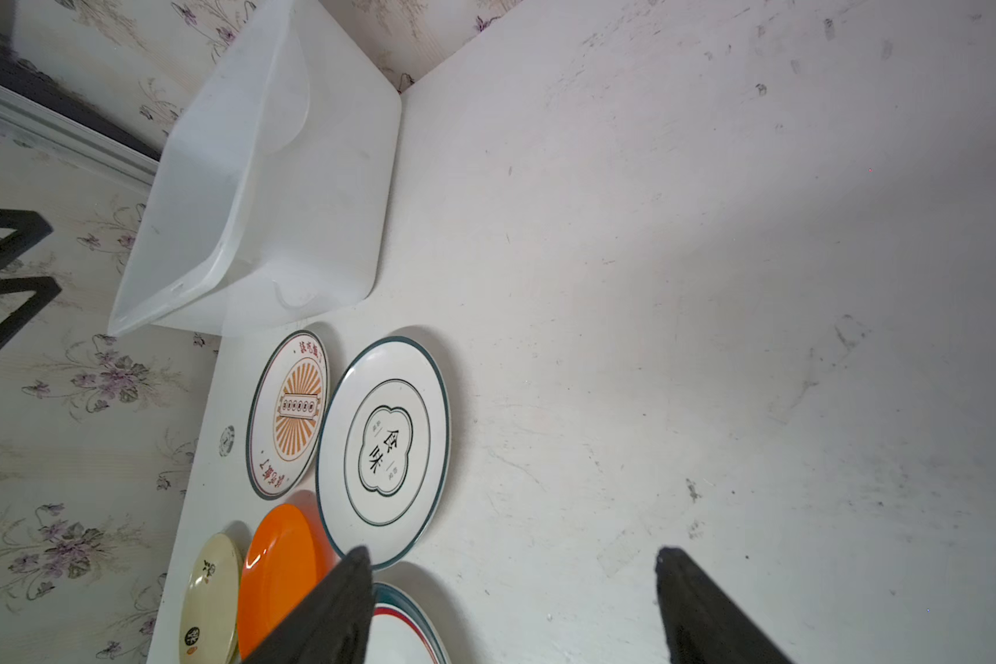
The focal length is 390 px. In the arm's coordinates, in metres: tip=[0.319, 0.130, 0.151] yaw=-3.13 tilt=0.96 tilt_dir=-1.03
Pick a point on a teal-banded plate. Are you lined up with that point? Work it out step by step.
Teal-banded plate: at (405, 656)
Spot straight below the gripper: (669, 520)
Error right in the picture ≈ -0.201 m
Error up in the picture ≈ -0.095 m
Picture right, in the arm's axes = (cos(yaw), sin(yaw)) = (cos(-3.13), sin(-3.13)) = (-1.000, -0.012)
Picture up, in the arm's axes = (-sin(yaw), cos(yaw)) = (0.012, -1.000)
Move = error right × picture right + error up × picture up = -0.201 × (-1.000, -0.012) + (-0.095) × (0.012, -1.000) = (0.200, 0.097) m
New position = tip + move = (0.319, 0.130) + (0.200, 0.097) = (0.519, 0.227) m
Length of the move = √(0.200² + 0.097²) = 0.222 m
Lined up (within 0.02 m)? 0.222 ≥ 0.02, so no
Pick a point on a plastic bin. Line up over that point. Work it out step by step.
Plastic bin: at (258, 238)
Spot straight below the gripper: (669, 520)
Error right in the picture ≈ -0.263 m
Error up in the picture ≈ 0.196 m
Picture right, in the arm's axes = (cos(yaw), sin(yaw)) = (cos(-3.13), sin(-3.13)) = (-1.000, -0.012)
Picture up, in the arm's axes = (-sin(yaw), cos(yaw)) = (0.012, -1.000)
Move = error right × picture right + error up × picture up = -0.263 × (-1.000, -0.012) + 0.196 × (0.012, -1.000) = (0.265, -0.193) m
New position = tip + move = (0.319, 0.130) + (0.265, -0.193) = (0.584, -0.063) m
Length of the move = √(0.265² + (-0.193)²) = 0.328 m
Lined up before moving (within 0.02 m)? 0.328 ≥ 0.02, so no
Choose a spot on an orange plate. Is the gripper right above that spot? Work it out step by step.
Orange plate: at (289, 559)
Spot straight below the gripper: (669, 520)
Error right in the picture ≈ -0.377 m
Error up in the picture ≈ -0.049 m
Picture right, in the arm's axes = (cos(yaw), sin(yaw)) = (cos(-3.13), sin(-3.13)) = (-1.000, -0.012)
Picture up, in the arm's axes = (-sin(yaw), cos(yaw)) = (0.012, -1.000)
Move = error right × picture right + error up × picture up = -0.377 × (-1.000, -0.012) + (-0.049) × (0.012, -1.000) = (0.376, 0.054) m
New position = tip + move = (0.319, 0.130) + (0.376, 0.054) = (0.695, 0.184) m
Length of the move = √(0.376² + 0.054²) = 0.380 m
Lined up (within 0.02 m)? 0.380 ≥ 0.02, so no
